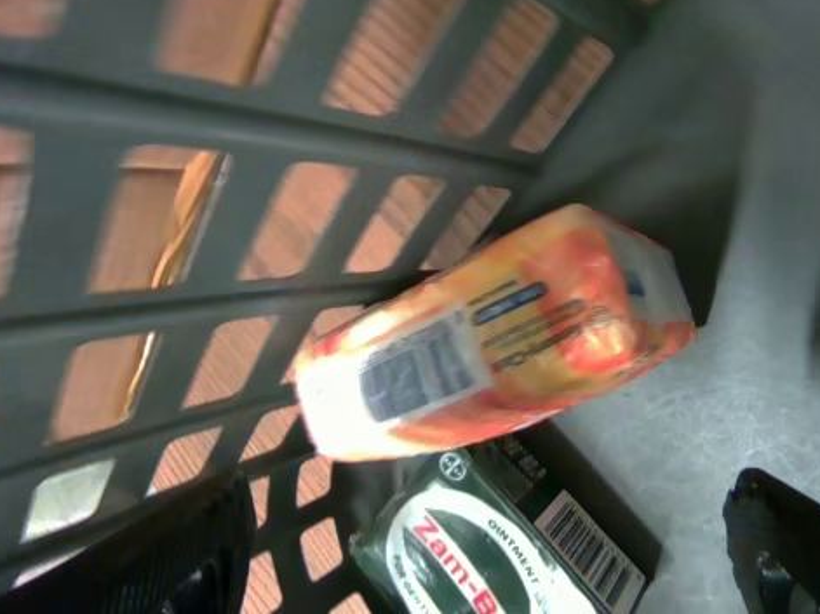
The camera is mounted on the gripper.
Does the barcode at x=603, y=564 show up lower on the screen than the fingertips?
yes

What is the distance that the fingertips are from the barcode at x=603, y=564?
2.4 inches

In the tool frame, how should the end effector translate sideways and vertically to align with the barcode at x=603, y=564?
1.2 inches right / 1.8 inches down

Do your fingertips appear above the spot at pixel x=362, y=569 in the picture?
yes

